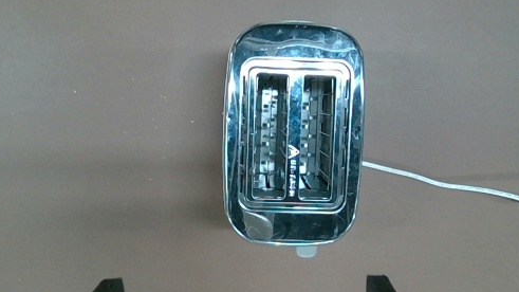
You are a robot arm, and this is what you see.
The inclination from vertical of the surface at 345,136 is 72 deg.
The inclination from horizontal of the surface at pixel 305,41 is 15 deg.
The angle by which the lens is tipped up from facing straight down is 6 deg.
